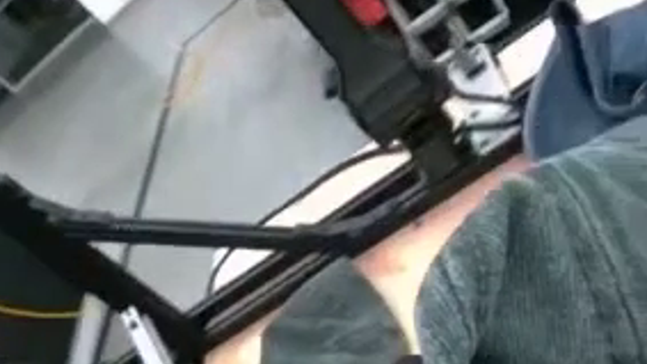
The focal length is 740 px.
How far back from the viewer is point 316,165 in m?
2.92

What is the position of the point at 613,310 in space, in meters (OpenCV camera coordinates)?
(0.044, 0.019, 0.108)

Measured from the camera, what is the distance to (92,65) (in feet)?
19.28

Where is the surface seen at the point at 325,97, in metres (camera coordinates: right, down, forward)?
(0.014, -0.356, 3.242)

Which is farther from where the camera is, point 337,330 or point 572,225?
point 337,330

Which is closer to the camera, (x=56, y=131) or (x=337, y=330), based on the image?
(x=337, y=330)

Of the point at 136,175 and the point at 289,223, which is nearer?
the point at 289,223

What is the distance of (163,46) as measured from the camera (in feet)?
17.90

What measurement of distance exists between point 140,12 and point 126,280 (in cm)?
533.6

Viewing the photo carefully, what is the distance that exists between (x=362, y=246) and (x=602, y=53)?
0.986 ft

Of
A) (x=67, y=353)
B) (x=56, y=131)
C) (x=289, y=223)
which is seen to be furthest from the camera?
(x=56, y=131)

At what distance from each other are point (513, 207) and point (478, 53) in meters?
0.77

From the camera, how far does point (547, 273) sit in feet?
0.35

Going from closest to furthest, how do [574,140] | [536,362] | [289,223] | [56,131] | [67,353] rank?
[536,362] < [574,140] < [289,223] < [67,353] < [56,131]

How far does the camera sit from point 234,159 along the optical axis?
138.69 inches

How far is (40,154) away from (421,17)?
3847 millimetres

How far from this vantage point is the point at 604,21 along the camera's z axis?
684 millimetres

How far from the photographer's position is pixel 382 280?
733 mm

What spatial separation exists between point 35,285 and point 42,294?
51 millimetres

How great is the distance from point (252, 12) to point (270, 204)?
2.25 meters

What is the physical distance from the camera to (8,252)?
10.897ft

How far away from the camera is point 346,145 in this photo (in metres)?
2.85

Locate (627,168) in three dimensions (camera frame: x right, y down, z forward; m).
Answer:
(0.052, -0.002, 0.124)
